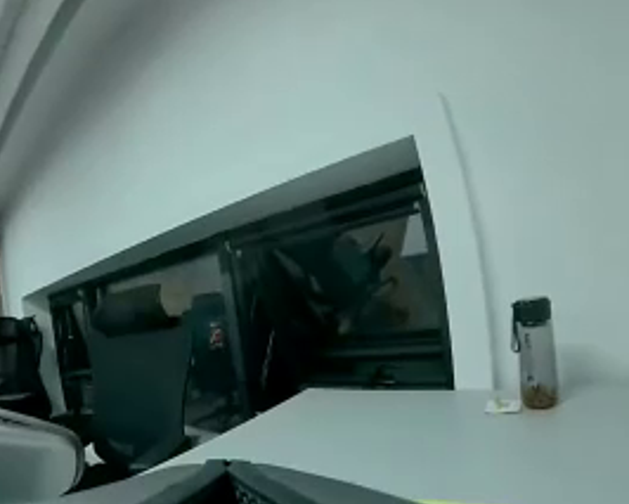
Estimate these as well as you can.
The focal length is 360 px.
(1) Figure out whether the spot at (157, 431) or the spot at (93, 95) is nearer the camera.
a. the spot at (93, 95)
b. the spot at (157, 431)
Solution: b
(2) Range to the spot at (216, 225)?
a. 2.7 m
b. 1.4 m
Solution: b
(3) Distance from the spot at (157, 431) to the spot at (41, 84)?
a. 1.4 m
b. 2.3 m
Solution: b
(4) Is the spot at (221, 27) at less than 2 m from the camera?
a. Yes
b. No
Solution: a
